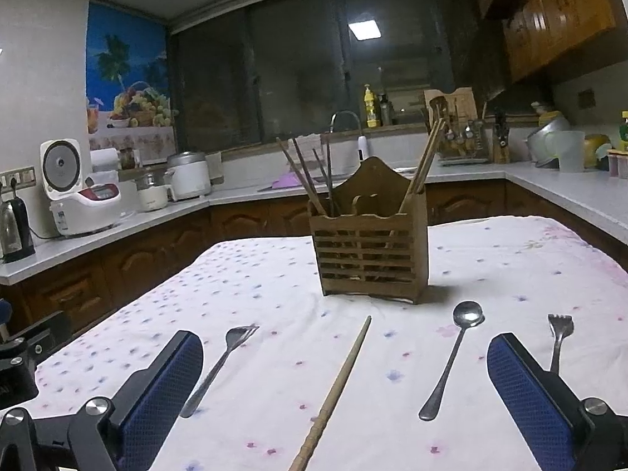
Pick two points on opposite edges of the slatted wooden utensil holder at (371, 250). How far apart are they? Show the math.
Physical size ≈ 19.0 cm
Opposite edges: (368, 158), (368, 294)
Apparent size = 294 − 158 = 136 px
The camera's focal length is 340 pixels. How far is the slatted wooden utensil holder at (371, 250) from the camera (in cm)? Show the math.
Depth = focal length × physical size ÷ apparent size = 340 × 19.0 ÷ 136 = 47.5 cm
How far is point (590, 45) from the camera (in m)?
0.82
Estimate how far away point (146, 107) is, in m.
2.03
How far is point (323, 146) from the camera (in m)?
2.01
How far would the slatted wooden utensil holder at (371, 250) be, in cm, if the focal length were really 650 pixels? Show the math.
Depth = focal length × physical size ÷ apparent size = 650 × 19.0 ÷ 136 = 90.8 cm
